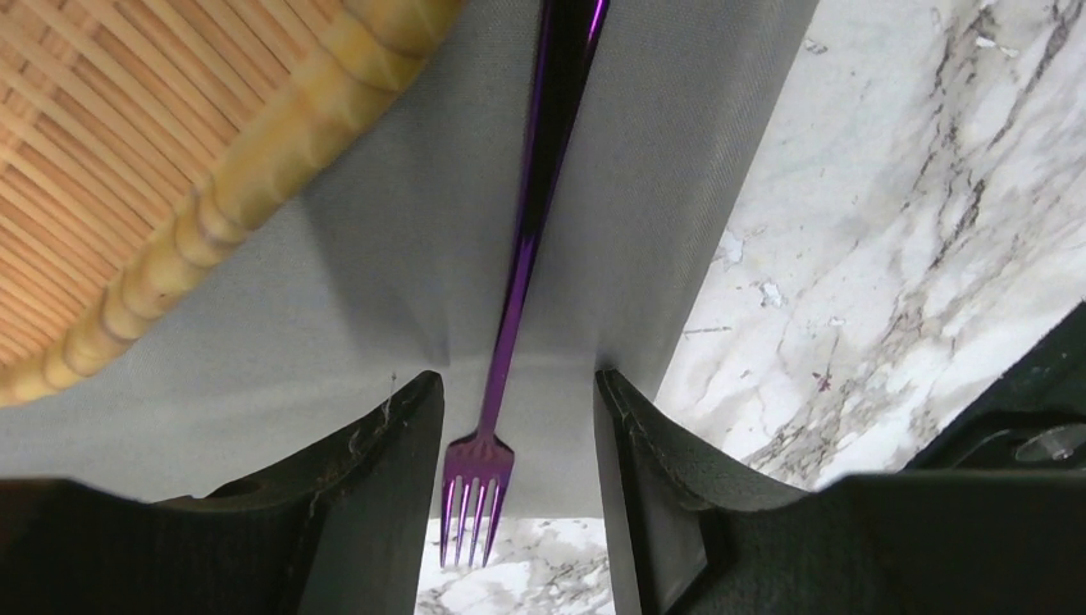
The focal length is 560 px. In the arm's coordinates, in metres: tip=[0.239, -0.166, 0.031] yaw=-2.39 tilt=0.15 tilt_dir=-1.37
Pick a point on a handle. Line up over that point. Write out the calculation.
Handle: pixel (571, 32)
Spot straight below the gripper: (519, 364)
Error right in the image ≈ 0.012 m
Error up in the image ≈ 0.086 m
Image right, in the arm's axes = (cos(yaw), sin(yaw)) = (cos(-2.39), sin(-2.39)) = (-0.731, -0.683)
Image up, in the arm's axes = (-sin(yaw), cos(yaw)) = (0.683, -0.731)
Move = error right * image right + error up * image up = 0.012 * (-0.731, -0.683) + 0.086 * (0.683, -0.731) = (0.050, -0.071) m
Target = tip + move = (0.239, -0.166) + (0.050, -0.071) = (0.289, -0.237) m
Length of the move = sqrt(0.050^2 + (-0.071)^2) = 0.087 m
Lined up before the move (within 0.02 m)? 0.087 >= 0.02, so no
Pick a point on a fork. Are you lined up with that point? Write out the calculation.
Fork: pixel (480, 455)
Spot straight below the gripper: (519, 364)
Error right in the image ≈ -0.014 m
Error up in the image ≈ -0.046 m
Image right, in the arm's axes = (cos(yaw), sin(yaw)) = (cos(-2.39), sin(-2.39)) = (-0.731, -0.683)
Image up, in the arm's axes = (-sin(yaw), cos(yaw)) = (0.683, -0.731)
Move = error right * image right + error up * image up = -0.014 * (-0.731, -0.683) + (-0.046) * (0.683, -0.731) = (-0.021, 0.043) m
Target = tip + move = (0.239, -0.166) + (-0.021, 0.043) = (0.218, -0.123) m
Length of the move = sqrt((-0.021)^2 + 0.043^2) = 0.048 m
Lined up (within 0.02 m)? 0.048 >= 0.02, so no
